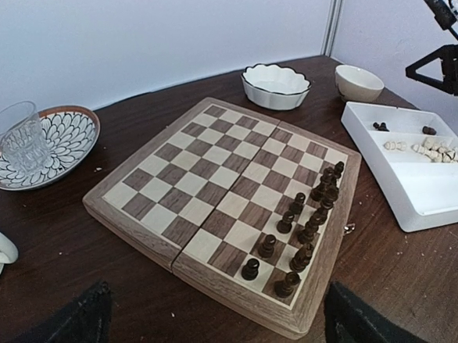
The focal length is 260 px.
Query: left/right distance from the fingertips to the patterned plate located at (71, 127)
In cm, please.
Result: left 26.1
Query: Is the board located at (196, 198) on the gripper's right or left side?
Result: left
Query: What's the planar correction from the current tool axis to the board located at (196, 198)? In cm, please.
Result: left 2.6; down 7.4
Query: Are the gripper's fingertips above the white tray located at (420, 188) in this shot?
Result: no
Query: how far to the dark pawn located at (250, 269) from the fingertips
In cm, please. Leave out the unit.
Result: 13.8
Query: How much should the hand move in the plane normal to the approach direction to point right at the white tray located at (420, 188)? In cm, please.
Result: right 33.3; down 9.2
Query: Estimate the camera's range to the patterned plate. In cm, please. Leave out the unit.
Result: 41.4
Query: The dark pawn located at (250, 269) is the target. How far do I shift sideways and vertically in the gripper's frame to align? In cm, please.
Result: right 2.8; down 9.1
